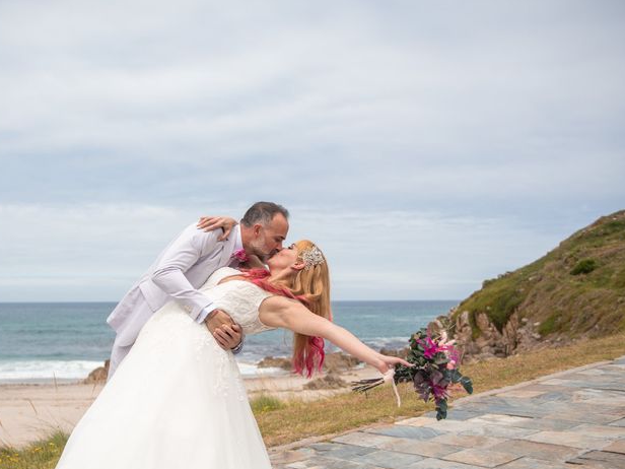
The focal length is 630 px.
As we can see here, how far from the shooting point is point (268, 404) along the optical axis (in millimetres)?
10376

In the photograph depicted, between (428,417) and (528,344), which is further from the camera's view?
(528,344)

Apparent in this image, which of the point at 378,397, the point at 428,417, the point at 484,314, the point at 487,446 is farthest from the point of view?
the point at 484,314

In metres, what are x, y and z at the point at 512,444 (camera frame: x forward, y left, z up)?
(6.41, -1.94, -2.05)

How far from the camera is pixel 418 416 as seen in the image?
25.9ft

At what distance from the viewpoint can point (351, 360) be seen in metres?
30.8

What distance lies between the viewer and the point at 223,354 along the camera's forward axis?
376 cm

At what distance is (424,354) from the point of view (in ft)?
12.2

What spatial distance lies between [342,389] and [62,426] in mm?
7382

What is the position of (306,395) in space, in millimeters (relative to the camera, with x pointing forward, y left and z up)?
(14163, 144, -3593)

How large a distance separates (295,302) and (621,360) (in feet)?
31.5

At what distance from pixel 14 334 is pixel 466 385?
67.6 m

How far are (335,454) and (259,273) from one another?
317cm

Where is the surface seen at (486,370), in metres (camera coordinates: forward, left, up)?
(11.99, -3.17, -2.49)

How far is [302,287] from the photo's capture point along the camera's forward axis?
3.76 m

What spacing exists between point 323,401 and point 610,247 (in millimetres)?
21182

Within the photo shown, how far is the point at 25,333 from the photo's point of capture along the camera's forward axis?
6344 cm

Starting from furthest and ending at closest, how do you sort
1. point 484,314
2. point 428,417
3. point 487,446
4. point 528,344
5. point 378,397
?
point 484,314 → point 528,344 → point 378,397 → point 428,417 → point 487,446

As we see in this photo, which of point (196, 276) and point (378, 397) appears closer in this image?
point (196, 276)

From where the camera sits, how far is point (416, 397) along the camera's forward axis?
9.08 meters

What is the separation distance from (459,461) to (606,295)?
57.3 ft

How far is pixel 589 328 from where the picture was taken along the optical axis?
20.3 metres

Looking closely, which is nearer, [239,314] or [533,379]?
[239,314]
